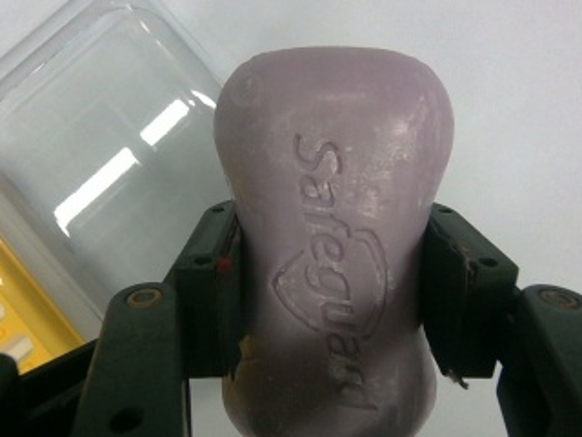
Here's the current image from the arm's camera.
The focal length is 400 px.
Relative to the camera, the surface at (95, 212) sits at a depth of 16 centimetres.
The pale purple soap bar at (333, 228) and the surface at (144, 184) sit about 11 centimetres from each other.
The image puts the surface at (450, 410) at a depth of 17 centimetres.
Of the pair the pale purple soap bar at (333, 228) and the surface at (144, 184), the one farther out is the surface at (144, 184).
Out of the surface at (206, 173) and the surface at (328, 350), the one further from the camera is the surface at (206, 173).
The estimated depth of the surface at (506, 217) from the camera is 17 centimetres.
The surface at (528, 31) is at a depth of 17 centimetres.
